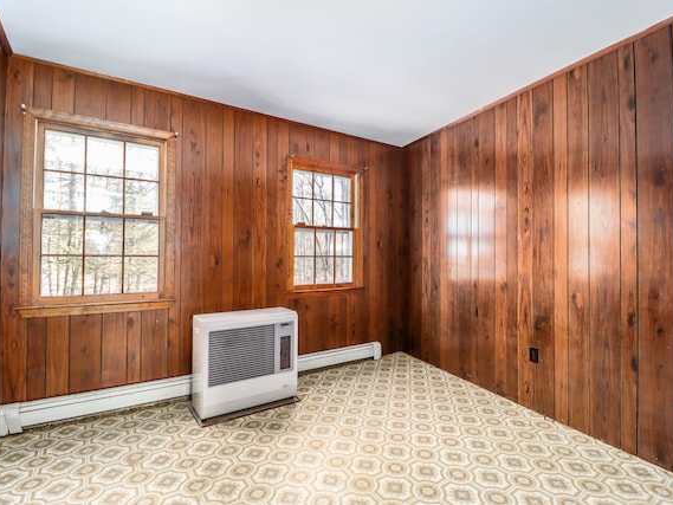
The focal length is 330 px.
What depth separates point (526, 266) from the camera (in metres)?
2.56

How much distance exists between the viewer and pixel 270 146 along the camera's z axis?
317 cm

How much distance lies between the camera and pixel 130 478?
1.79 meters

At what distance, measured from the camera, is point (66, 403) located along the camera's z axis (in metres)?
2.36

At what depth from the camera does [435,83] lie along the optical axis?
2.51 meters

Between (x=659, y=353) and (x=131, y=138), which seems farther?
(x=131, y=138)

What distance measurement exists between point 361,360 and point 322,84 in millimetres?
2759

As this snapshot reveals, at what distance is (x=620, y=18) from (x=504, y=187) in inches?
48.6

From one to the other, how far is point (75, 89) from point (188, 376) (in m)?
2.35

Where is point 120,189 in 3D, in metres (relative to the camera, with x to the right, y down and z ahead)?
(-1.68, -0.49, 2.59)

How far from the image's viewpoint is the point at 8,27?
1997mm

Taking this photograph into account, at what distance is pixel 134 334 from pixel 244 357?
35.2 inches

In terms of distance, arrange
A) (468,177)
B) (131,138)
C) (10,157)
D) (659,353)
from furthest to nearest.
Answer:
1. (468,177)
2. (131,138)
3. (10,157)
4. (659,353)

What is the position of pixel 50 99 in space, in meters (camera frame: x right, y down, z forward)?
(-2.00, -1.07, 2.35)

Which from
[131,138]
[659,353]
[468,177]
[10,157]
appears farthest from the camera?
[468,177]

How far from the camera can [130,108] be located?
2.60m

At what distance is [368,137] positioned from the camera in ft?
12.1

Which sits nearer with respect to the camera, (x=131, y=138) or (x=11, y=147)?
(x=11, y=147)

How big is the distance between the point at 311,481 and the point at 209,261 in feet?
6.18

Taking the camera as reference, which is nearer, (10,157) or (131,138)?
(10,157)

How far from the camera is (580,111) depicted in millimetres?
2211

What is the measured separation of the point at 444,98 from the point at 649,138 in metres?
1.43

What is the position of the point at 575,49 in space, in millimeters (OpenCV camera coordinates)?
(1529, -1300, 2047)
